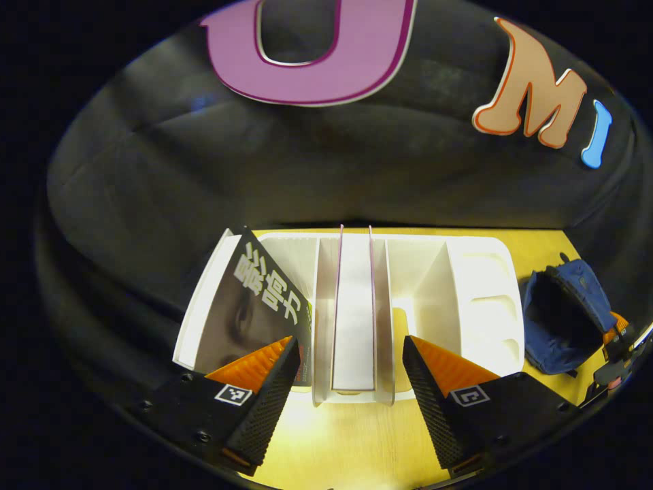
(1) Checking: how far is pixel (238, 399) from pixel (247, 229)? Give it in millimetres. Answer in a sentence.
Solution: The distance is about 165 millimetres.
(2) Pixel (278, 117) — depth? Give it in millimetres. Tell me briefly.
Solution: About 235 millimetres.
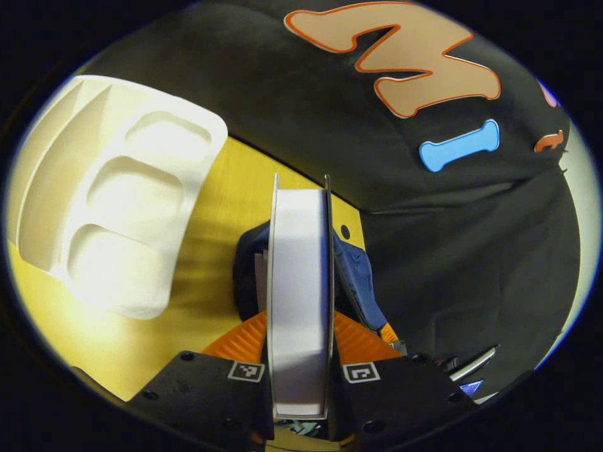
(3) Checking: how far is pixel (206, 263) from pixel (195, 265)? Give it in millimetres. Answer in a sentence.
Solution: The distance is about 21 millimetres.
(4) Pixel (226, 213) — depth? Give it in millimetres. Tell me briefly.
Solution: About 353 millimetres.
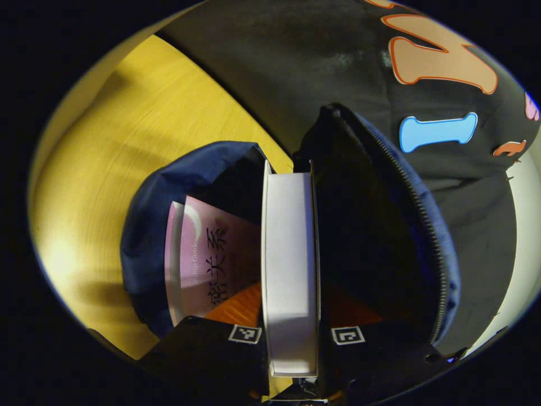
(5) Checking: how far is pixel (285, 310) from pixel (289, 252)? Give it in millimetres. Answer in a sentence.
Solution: The distance is about 42 millimetres.
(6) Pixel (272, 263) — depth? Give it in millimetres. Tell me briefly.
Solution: About 104 millimetres.
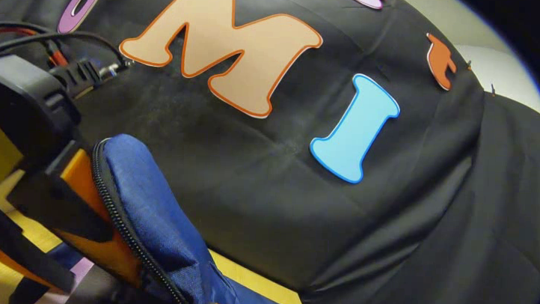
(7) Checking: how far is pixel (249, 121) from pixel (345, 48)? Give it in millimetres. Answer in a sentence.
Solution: The distance is about 333 millimetres.
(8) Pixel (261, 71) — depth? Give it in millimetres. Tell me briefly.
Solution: About 472 millimetres.
